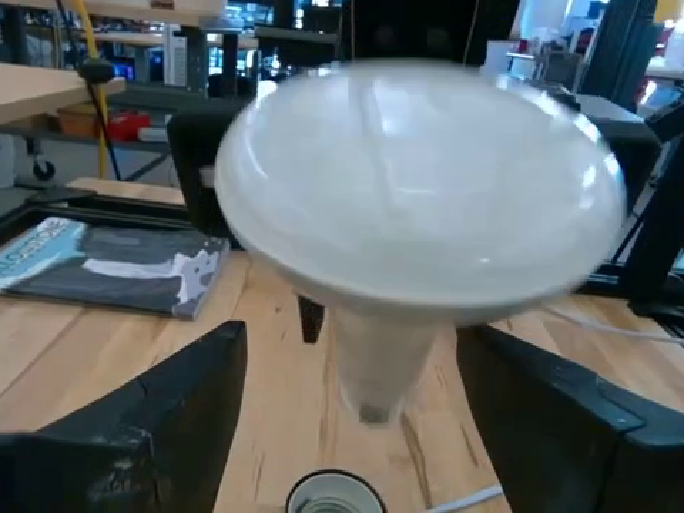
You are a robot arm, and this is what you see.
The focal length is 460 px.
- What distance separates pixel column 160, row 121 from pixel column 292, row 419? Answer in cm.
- 211.7 centimetres
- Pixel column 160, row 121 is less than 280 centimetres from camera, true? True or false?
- True
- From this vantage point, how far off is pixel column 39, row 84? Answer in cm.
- 72.9 centimetres
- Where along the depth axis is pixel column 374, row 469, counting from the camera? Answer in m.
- 0.292 metres
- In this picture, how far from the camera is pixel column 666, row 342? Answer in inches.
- 19.0 inches
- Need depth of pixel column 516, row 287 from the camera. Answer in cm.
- 7.9 centimetres
